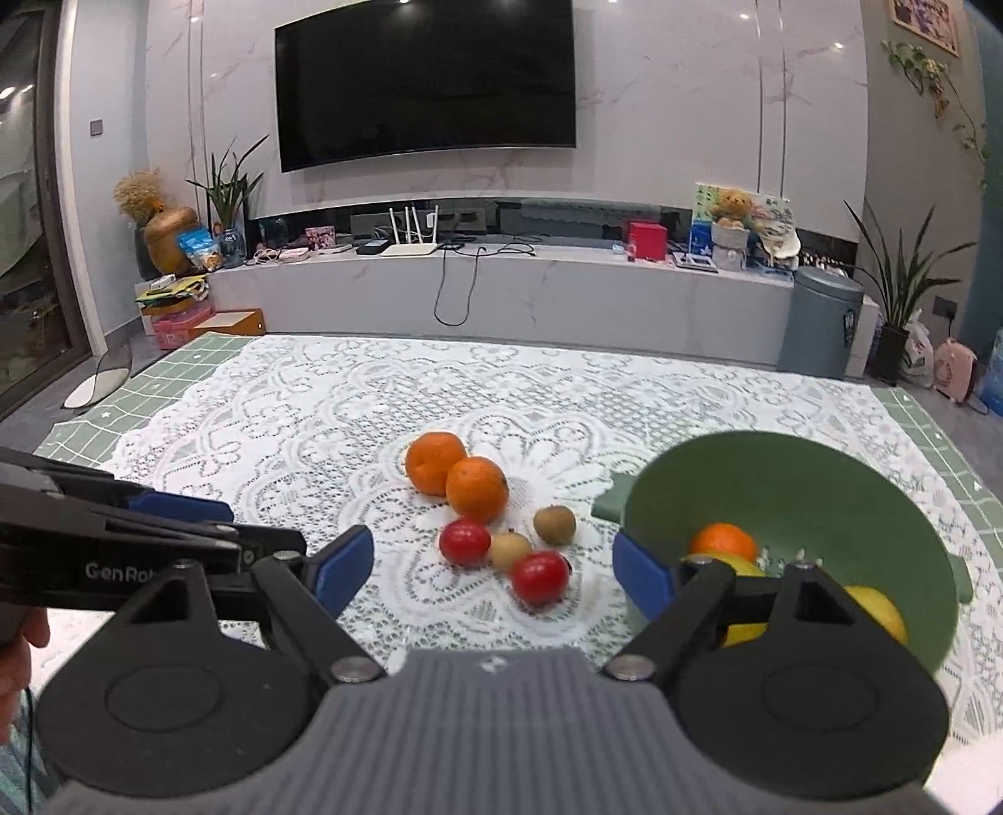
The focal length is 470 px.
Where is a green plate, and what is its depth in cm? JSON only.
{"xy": [795, 493], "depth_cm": 26.0}
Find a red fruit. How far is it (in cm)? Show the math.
Pixel: (464, 541)
Endpoints: (441, 533), (487, 551)
Apparent span = √((487 − 441)² + (551 − 533)²) = 49 px
Actual span ≈ 3.1 cm
Depth = focal length × actual span / apparent span = 470 × 3.1 / 49 = 29.7 cm
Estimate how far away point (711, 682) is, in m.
0.051
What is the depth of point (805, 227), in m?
1.413
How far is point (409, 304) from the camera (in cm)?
166.8
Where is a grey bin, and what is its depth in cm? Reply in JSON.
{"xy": [827, 301], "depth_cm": 110.8}
